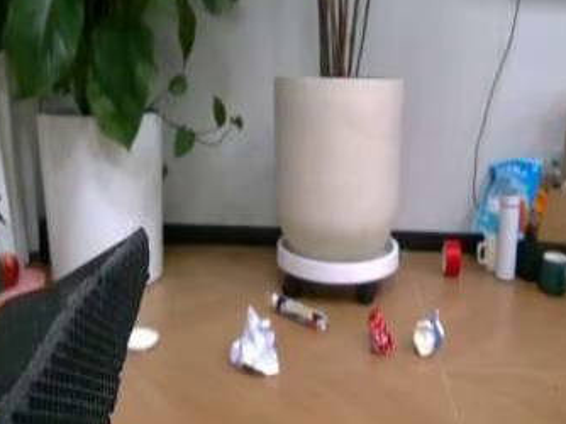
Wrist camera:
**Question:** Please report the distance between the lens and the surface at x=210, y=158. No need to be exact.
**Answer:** 219 centimeters

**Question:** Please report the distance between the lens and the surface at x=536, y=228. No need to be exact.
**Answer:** 179 centimeters

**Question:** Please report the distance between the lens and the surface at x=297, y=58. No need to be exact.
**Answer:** 209 centimeters

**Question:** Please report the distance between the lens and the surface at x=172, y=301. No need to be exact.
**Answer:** 171 centimeters

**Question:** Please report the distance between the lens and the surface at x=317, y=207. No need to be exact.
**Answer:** 160 centimeters

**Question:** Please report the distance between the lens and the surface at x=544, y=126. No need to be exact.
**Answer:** 199 centimeters

